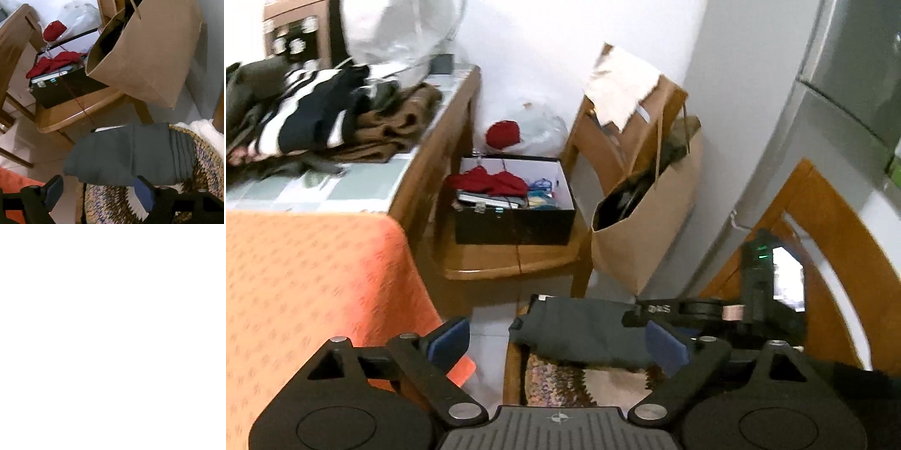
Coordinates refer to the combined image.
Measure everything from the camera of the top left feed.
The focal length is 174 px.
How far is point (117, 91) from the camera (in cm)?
57.8
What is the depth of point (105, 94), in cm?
58.4
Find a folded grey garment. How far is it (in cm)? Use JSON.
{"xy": [126, 158], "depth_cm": 37.8}
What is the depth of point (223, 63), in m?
0.443
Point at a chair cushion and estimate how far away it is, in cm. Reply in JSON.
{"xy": [210, 174], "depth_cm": 33.3}
